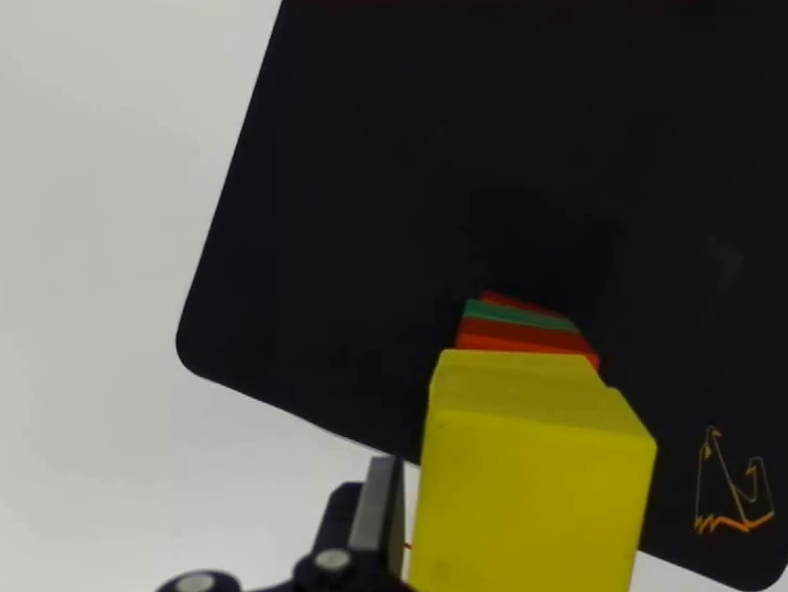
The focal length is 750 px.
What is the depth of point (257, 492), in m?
0.438
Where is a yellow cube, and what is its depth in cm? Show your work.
Location: (540, 446)
Opposite edges: (422, 473), (643, 507)
Apparent size = sqrt((643 - 422)^2 + (507 - 473)^2) = 224 px
Real size ≈ 4.8 cm
Depth = focal length * real size / apparent size = 750 * 4.8 / 224 = 16.1 cm
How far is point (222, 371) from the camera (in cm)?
42.2
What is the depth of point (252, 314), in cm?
41.3
